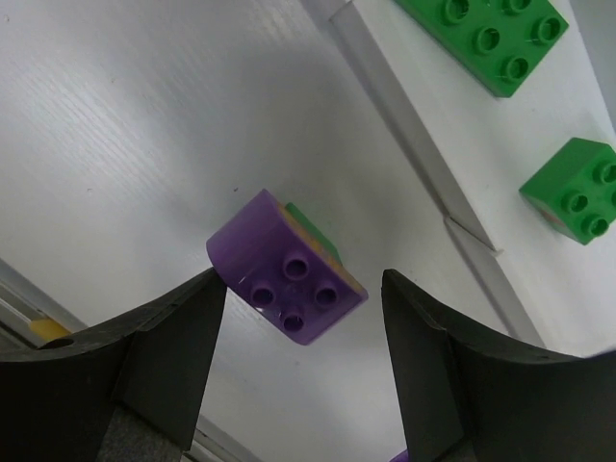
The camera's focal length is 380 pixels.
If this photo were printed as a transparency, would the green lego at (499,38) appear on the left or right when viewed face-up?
Right.
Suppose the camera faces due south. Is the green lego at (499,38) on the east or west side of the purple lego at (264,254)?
West.
